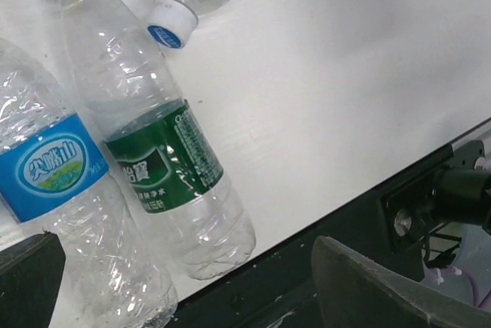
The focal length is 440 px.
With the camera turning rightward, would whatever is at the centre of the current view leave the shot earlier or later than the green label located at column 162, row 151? Later
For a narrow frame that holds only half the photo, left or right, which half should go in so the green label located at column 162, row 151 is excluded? Right
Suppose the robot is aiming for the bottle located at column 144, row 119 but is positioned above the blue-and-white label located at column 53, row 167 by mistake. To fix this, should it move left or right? Right
